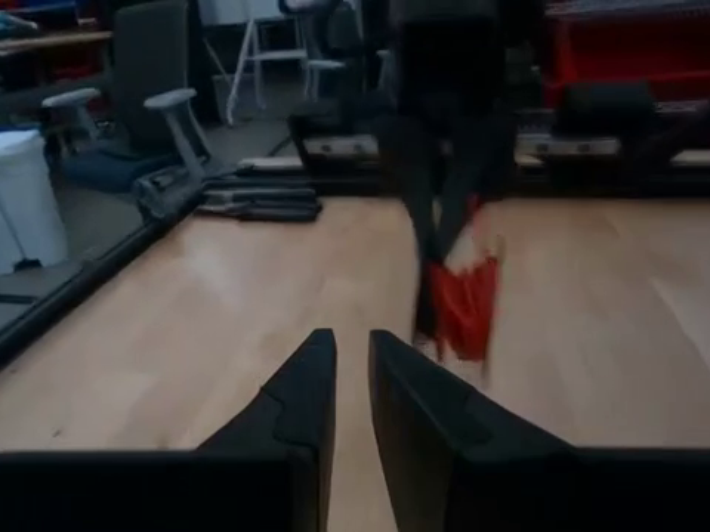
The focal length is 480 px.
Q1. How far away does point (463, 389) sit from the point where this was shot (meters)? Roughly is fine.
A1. approx. 0.08 meters

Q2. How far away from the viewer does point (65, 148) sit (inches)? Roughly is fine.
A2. approx. 146 inches

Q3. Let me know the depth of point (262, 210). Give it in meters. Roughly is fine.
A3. approx. 0.56 meters

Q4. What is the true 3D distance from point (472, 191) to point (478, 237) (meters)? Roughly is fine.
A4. approx. 0.25 meters

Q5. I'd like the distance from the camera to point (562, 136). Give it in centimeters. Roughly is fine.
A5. approx. 26 centimeters

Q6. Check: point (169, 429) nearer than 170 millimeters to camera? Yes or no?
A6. no

